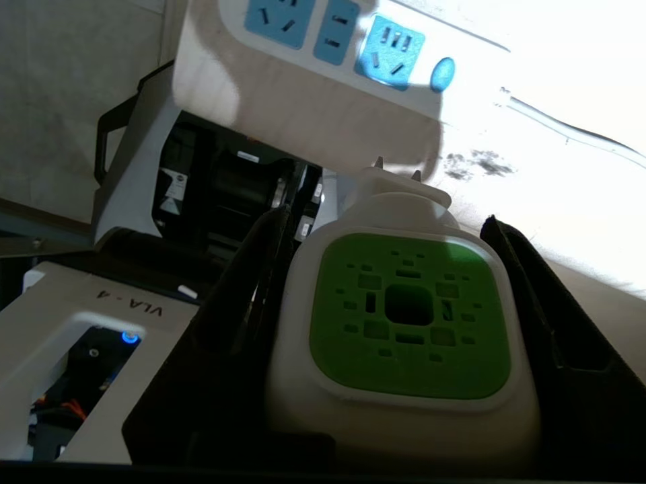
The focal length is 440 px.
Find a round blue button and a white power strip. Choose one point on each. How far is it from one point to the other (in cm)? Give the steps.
Round blue button: at (443, 71), depth ≈ 28.5 cm
White power strip: at (461, 105), depth ≈ 29.4 cm
Gap in the image plane ≈ 2.4 cm
Depth gap = 29.4 - 28.5 = 0.9 cm
Total distance = sqrt(gap in the image plane^2 + depth gap^2) = sqrt(2.4^2 + 0.9^2) = 2.6 cm
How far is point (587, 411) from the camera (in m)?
0.071
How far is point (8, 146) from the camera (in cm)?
119.1
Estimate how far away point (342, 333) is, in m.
0.080
